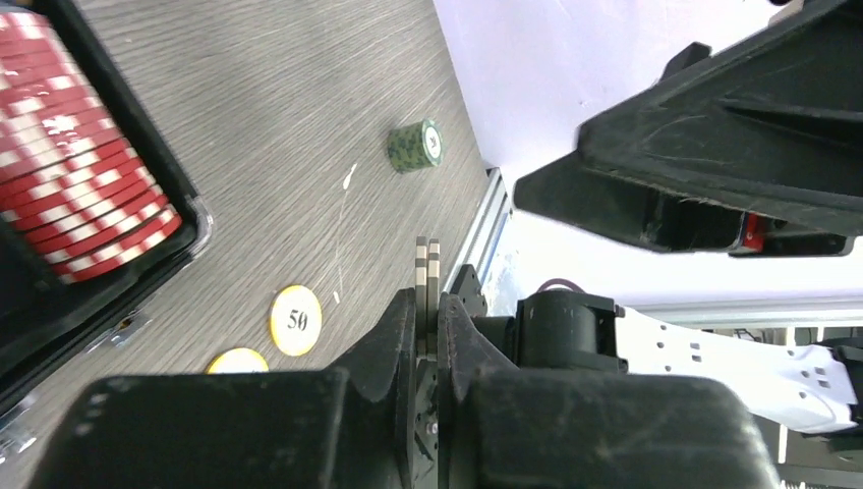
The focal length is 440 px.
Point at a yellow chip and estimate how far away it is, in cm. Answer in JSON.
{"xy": [295, 313], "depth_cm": 25.6}
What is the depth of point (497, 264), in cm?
59.0
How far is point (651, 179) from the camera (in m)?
0.115
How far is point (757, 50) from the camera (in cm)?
11.3
